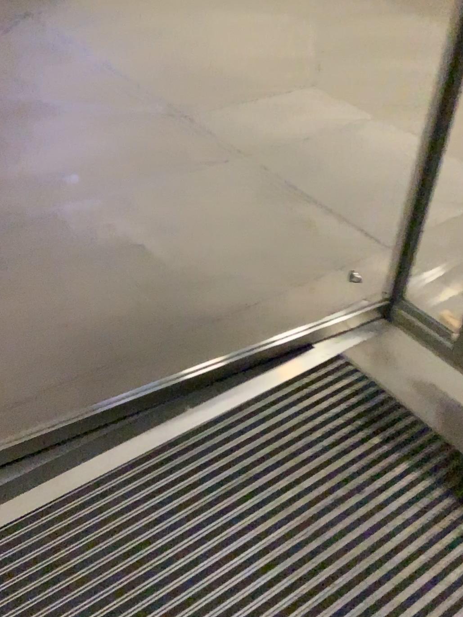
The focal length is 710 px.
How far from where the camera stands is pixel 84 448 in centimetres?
176

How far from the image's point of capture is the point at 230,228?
2.62 m

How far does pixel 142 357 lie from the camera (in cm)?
204

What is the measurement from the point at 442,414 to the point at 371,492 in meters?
0.35

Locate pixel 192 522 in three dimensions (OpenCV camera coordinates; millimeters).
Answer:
(-86, 476, 1629)

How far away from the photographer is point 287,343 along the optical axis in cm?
211

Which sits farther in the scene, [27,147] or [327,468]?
[27,147]

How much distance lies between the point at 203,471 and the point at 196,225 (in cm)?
113

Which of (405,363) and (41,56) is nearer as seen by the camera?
(405,363)

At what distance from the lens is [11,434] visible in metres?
1.76

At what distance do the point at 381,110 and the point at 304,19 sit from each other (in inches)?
60.0

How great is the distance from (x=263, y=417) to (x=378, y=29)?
361 centimetres

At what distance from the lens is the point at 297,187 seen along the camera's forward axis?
9.51 feet

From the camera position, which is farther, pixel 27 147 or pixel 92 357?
pixel 27 147

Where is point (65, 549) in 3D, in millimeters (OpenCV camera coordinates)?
(-355, 511, 1551)

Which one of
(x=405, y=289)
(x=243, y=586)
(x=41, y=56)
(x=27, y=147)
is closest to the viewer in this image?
(x=243, y=586)

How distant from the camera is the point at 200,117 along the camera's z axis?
11.0ft

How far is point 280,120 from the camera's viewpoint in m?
3.41

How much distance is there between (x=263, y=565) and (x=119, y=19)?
3.89 metres

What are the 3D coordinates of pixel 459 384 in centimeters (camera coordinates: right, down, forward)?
(64, 21, 203)

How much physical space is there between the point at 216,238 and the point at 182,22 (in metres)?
2.54

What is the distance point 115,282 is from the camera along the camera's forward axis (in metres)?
2.31

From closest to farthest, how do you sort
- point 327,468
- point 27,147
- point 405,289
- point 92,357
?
point 327,468
point 92,357
point 405,289
point 27,147
